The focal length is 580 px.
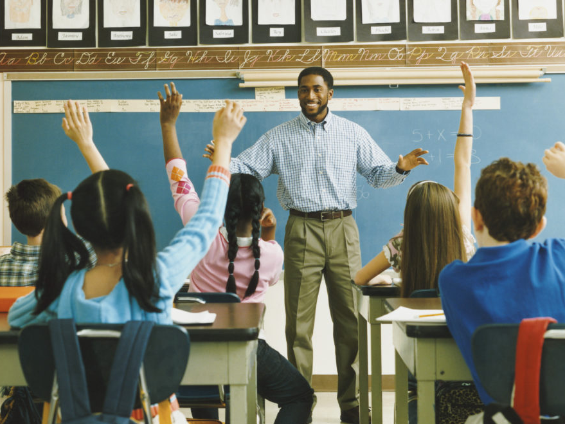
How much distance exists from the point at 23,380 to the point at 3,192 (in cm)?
276

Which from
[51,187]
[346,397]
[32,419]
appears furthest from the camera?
[346,397]

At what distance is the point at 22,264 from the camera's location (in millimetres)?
2026

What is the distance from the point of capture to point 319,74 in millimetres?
3152

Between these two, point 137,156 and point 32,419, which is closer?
point 32,419

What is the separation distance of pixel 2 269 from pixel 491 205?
5.38 ft

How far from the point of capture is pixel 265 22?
366cm

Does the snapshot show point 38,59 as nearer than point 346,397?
No

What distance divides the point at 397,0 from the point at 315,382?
2481mm

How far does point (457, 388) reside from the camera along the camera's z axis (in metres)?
1.59

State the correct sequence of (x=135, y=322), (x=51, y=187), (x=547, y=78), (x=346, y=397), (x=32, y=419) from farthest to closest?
(x=547, y=78) > (x=346, y=397) > (x=51, y=187) > (x=32, y=419) > (x=135, y=322)

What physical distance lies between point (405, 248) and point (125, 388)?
1.14 meters

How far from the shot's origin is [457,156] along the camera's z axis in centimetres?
240

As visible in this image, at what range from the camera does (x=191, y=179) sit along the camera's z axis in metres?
3.71

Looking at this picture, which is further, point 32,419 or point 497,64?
point 497,64

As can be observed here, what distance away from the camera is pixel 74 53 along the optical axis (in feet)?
12.3

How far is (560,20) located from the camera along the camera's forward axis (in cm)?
361

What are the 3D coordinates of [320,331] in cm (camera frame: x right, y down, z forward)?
(25, 77, 374)

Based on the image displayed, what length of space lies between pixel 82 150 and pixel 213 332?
0.80 m

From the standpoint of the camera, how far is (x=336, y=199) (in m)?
3.12

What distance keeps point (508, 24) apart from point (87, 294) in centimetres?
331

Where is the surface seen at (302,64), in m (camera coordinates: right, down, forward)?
(0.13, -0.94, 3.66)

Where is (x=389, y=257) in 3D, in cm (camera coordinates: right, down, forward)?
(41, 17, 218)
